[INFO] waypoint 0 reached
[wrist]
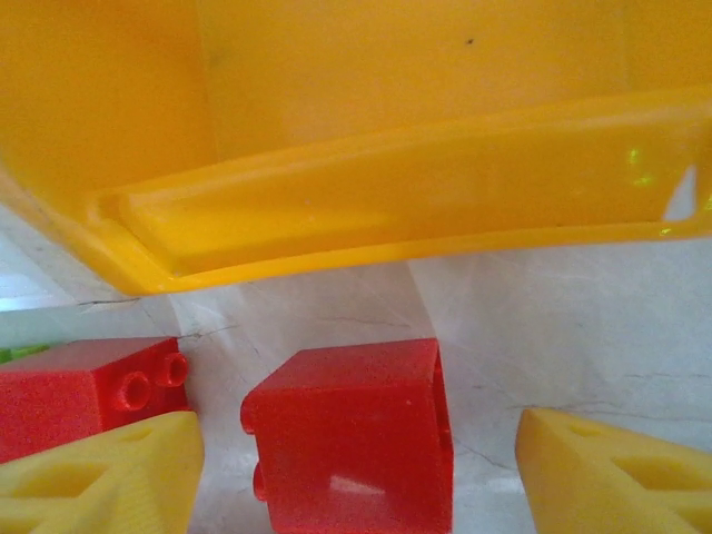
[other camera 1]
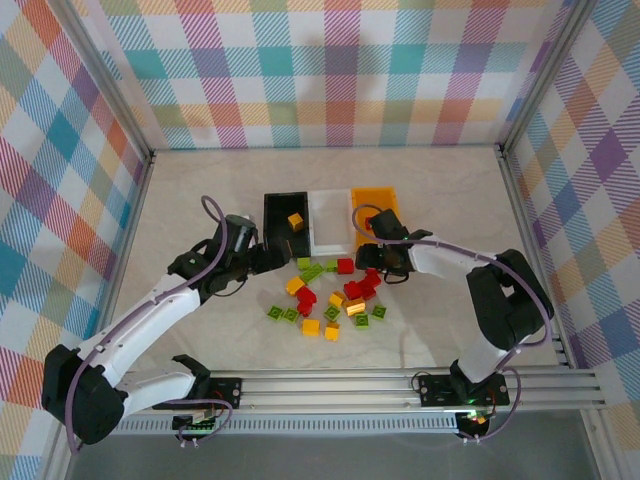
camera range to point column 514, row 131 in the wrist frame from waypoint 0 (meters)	0.06
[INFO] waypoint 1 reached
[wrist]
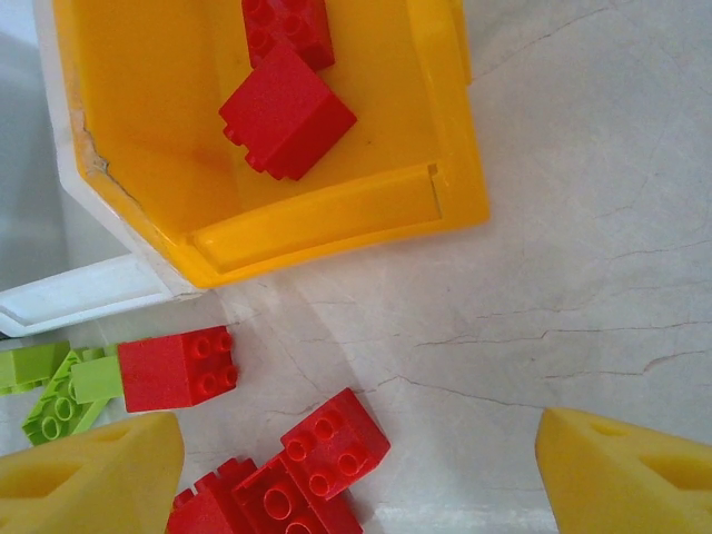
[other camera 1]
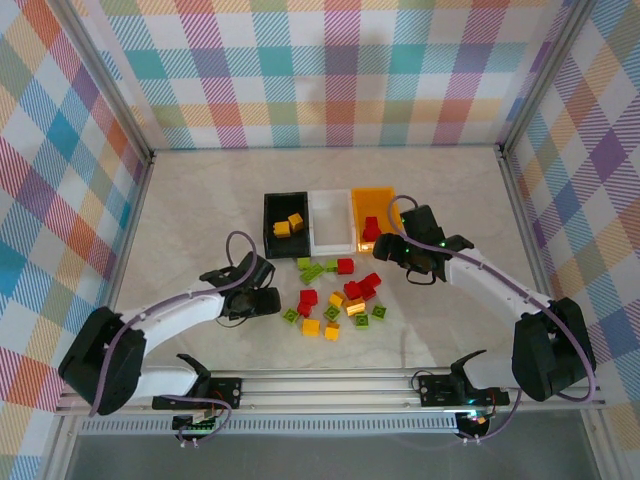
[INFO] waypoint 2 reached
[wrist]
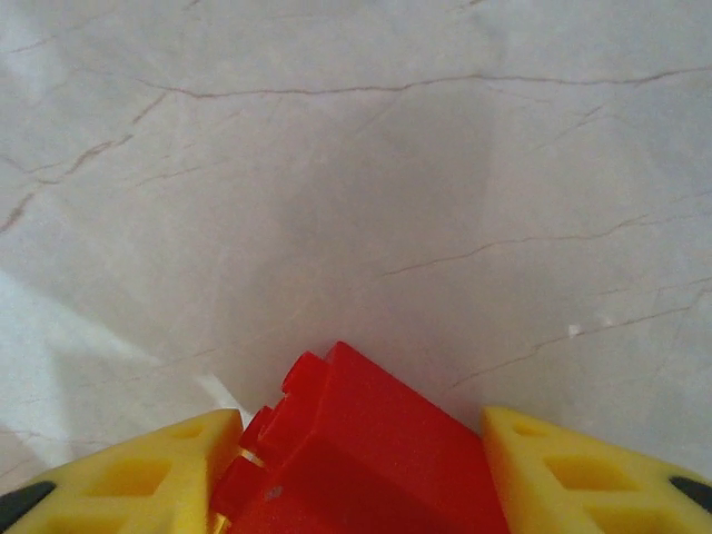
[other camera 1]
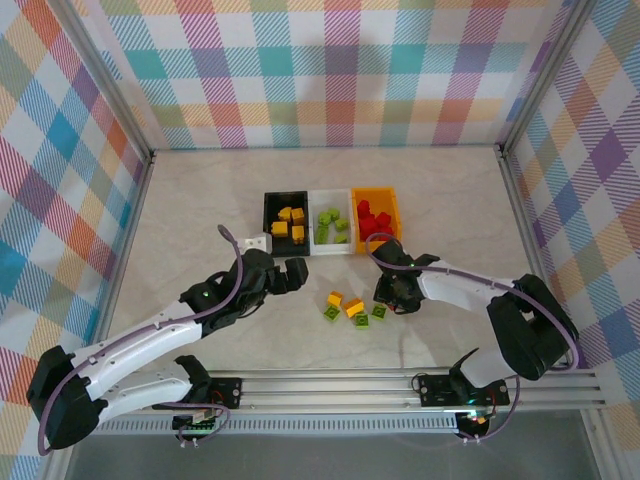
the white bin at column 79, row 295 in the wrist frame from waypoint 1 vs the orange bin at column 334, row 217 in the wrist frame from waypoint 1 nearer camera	orange bin
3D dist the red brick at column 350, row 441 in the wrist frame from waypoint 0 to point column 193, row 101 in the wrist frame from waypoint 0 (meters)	0.09
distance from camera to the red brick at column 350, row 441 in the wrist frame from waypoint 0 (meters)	0.08
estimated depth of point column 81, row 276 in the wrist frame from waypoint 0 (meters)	0.09
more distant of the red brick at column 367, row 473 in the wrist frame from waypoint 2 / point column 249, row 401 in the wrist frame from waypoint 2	point column 249, row 401 in the wrist frame from waypoint 2
